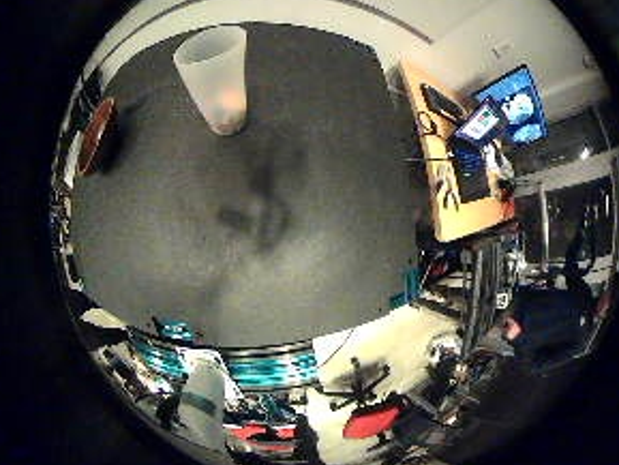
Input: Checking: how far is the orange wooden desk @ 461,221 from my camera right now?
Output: Approximately 0.404 m.
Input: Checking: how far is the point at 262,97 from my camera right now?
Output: Approximately 0.261 m.
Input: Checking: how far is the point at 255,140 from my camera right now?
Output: Approximately 0.264 m.
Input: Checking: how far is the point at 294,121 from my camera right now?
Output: Approximately 0.276 m.
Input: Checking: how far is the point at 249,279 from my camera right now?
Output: Approximately 0.275 m.
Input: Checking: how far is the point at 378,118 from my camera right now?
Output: Approximately 0.316 m.
